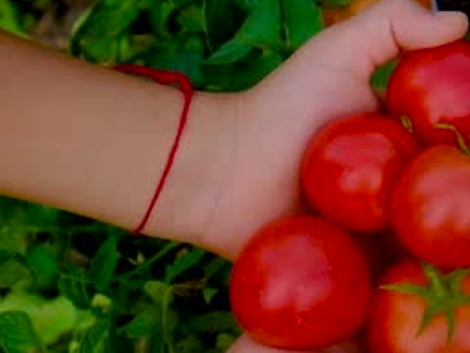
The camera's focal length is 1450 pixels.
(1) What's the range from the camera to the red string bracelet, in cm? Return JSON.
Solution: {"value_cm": 50.9}
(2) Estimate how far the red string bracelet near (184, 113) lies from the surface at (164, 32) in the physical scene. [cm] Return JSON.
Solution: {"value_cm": 11.1}
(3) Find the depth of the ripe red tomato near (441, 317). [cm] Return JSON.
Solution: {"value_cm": 44.6}
